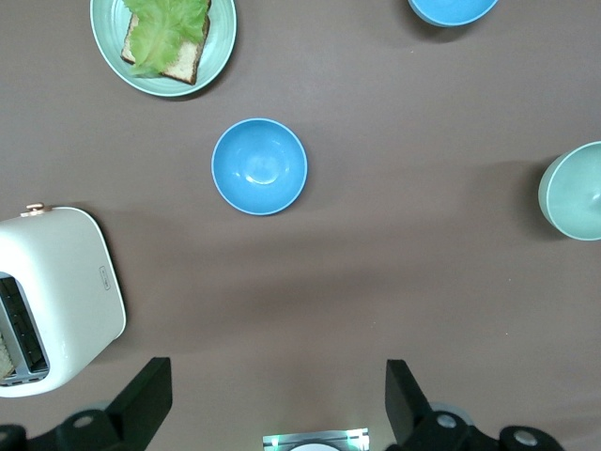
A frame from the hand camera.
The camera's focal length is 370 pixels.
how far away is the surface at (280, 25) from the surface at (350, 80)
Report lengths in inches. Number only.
5.0
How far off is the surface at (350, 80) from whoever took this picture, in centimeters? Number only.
53.8
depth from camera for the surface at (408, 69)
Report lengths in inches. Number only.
21.0
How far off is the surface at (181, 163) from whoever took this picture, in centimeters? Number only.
56.4
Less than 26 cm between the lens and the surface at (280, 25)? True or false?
False.
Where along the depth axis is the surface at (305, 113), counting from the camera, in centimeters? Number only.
54.8
